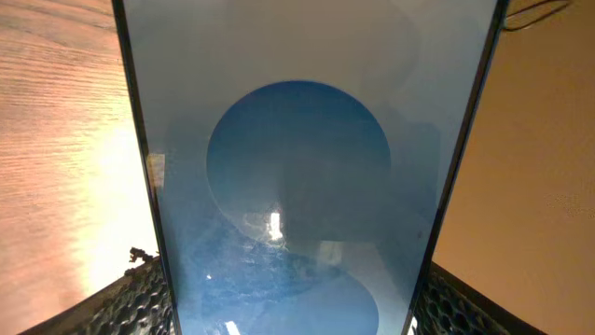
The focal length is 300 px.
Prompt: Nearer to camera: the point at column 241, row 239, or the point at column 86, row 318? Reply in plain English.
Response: The point at column 86, row 318, I think.

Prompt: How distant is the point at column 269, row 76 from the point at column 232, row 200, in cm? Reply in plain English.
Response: Around 3.2 cm.

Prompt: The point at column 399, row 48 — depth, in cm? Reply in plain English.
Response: Maybe 6.8 cm.

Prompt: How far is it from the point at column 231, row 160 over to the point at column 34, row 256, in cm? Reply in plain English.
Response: Somewhere around 21.5 cm.

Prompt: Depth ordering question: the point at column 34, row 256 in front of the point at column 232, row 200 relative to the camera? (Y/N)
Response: N

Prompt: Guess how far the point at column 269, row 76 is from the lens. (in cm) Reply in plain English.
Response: Somewhere near 6.8 cm.

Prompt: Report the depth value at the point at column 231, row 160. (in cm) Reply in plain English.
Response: The point at column 231, row 160 sits about 7.4 cm away.

